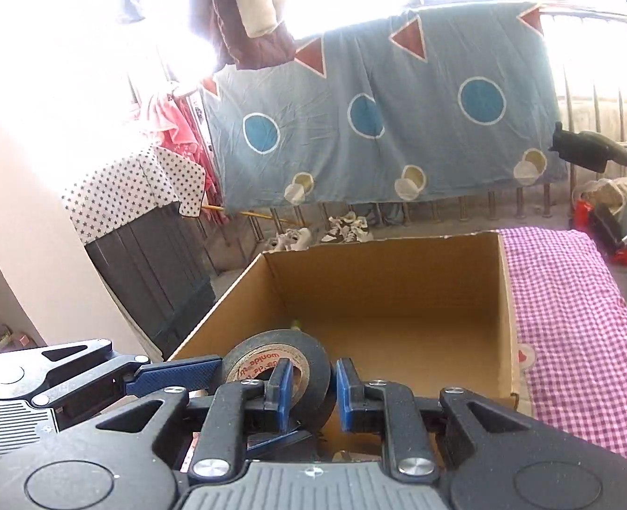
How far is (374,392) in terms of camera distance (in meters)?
0.095

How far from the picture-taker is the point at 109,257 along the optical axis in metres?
1.047

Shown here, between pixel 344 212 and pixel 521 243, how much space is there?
51.91 inches

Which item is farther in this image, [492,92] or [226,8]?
[492,92]

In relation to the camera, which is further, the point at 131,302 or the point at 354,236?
the point at 354,236

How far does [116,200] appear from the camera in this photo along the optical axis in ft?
3.475

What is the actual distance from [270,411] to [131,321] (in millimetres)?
1221

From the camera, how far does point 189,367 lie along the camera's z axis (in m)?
0.156

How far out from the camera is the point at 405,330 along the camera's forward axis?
1.327ft

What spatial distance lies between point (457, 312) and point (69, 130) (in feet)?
6.275

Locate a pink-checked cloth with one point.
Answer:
(570, 320)

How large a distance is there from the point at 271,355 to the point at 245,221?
1.903m

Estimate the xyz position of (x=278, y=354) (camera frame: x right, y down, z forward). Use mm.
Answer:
(-15, 43, 147)

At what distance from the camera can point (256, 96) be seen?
156.8 cm

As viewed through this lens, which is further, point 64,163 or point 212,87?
point 212,87

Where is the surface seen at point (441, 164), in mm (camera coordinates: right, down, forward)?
(564, -409, 1454)

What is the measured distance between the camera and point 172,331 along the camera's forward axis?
1283 mm

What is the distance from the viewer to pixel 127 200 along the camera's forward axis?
1099mm
